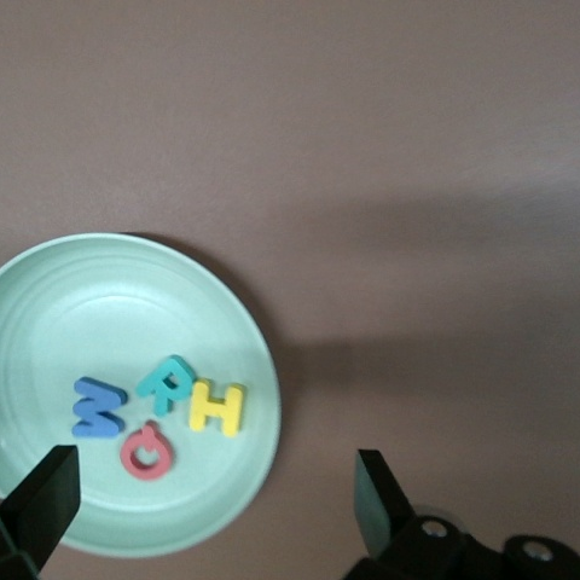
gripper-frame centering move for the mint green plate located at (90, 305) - 87 millimetres left, then 45 millimetres up
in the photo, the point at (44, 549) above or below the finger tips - below
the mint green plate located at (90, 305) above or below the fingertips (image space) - above
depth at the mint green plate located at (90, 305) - 288 millimetres
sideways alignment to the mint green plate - 87 millimetres left
